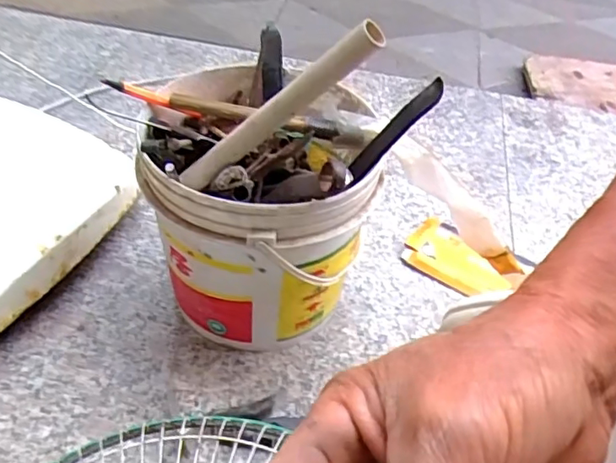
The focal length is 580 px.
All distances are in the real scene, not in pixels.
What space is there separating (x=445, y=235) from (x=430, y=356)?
0.482m

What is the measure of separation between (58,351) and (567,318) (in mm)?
452

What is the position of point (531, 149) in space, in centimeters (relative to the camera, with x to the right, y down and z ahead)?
(30.9, -11.3, 79.9)

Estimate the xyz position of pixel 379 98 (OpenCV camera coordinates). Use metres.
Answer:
(0.106, -0.197, 0.855)

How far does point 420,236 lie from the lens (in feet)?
2.127

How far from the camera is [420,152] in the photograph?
1.547 feet

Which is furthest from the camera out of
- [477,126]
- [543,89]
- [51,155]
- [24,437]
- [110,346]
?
[543,89]

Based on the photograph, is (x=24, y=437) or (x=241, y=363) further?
(x=241, y=363)

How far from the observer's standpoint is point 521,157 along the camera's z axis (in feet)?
2.587

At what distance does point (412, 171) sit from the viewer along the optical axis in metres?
0.473

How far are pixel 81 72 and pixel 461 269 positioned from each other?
574 millimetres

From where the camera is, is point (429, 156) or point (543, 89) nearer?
point (429, 156)

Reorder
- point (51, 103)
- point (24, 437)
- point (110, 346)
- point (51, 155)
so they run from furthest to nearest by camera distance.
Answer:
point (51, 103) → point (51, 155) → point (110, 346) → point (24, 437)

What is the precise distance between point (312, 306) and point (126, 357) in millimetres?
173

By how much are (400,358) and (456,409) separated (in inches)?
1.17

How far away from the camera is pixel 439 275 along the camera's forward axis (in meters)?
0.619

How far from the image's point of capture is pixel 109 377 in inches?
19.69

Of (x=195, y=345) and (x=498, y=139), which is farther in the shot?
(x=498, y=139)

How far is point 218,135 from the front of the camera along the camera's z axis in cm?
47.2

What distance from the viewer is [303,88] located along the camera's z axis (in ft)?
1.219

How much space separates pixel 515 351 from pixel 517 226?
21.71 inches

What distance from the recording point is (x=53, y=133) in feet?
2.131

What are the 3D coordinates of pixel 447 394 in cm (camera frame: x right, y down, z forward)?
(4.0, 4.7, 16.5)
